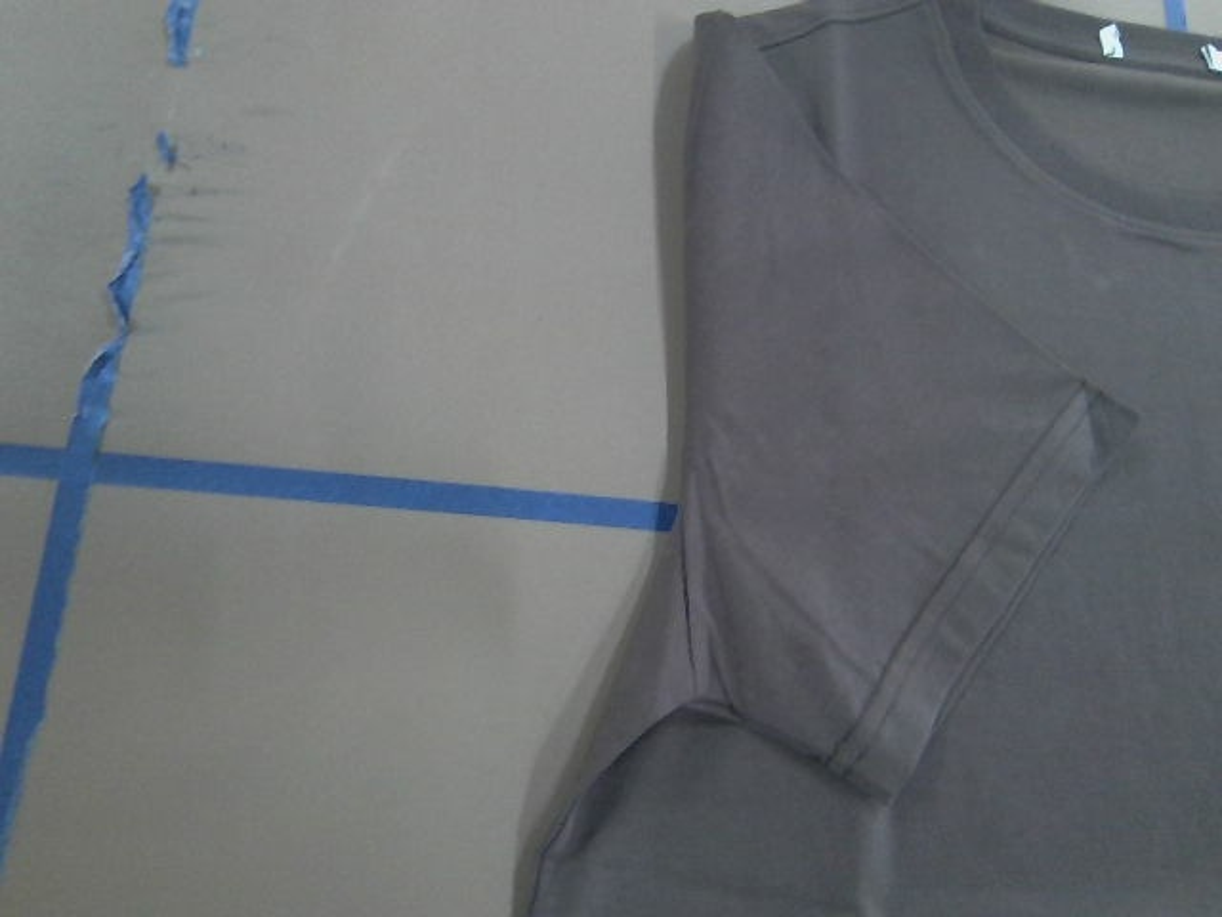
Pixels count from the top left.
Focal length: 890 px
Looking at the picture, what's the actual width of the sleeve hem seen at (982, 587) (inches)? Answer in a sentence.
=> The span of the sleeve hem seen at (982, 587) from edge to edge is 1.0 in.
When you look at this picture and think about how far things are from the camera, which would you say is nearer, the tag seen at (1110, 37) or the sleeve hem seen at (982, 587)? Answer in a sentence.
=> The tag seen at (1110, 37) and the sleeve hem seen at (982, 587) differ in depth, and the closer of them is the sleeve hem.
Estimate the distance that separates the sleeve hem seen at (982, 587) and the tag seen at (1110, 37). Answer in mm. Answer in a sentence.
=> The segment joining the sleeve hem seen at (982, 587) and the tag seen at (1110, 37) has a length of 250 mm.
